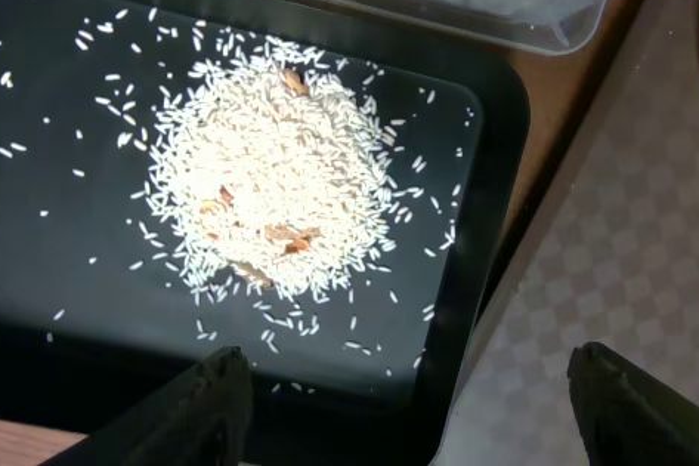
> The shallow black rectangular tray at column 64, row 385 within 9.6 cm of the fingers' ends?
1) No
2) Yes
1
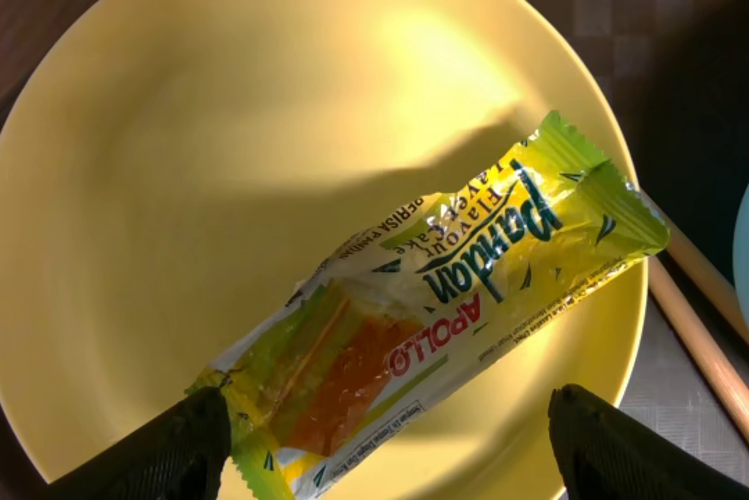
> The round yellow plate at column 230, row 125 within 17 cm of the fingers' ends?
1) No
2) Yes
2
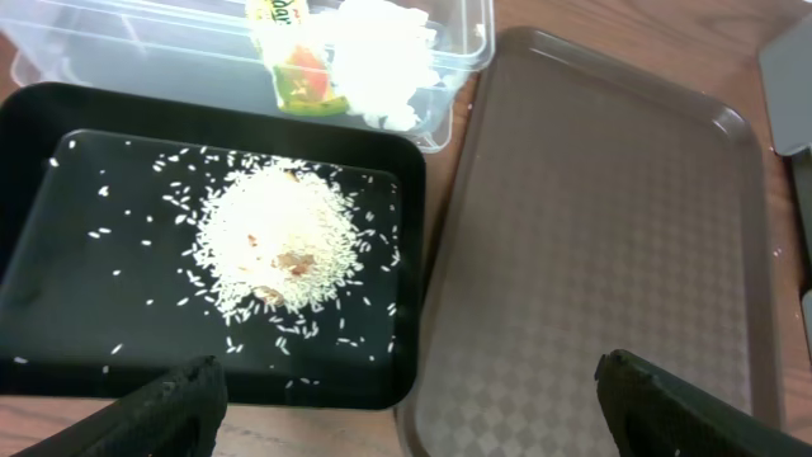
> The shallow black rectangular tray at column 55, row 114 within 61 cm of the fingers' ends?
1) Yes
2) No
1
